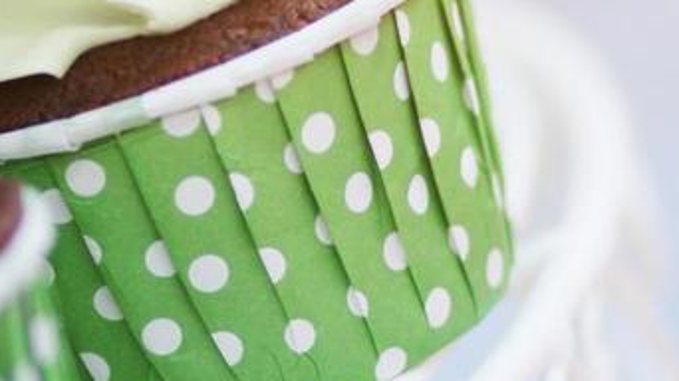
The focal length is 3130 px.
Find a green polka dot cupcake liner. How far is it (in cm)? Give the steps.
Location: (276, 219)
Edge pixels: (82, 366), (483, 68)
Apparent size = √((483 - 82)² + (366 - 68)²) = 500 px
Actual size ≈ 5.4 cm
Depth = focal length · actual size / apparent size = 3130 · 5.4 / 500 = 33.8 cm
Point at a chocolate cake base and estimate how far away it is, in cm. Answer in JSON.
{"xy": [203, 38], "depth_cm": 32.8}
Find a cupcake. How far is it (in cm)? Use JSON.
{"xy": [203, 50], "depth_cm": 32.7}
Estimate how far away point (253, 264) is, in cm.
33.5
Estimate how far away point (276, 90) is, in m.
0.329
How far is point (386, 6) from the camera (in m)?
0.332
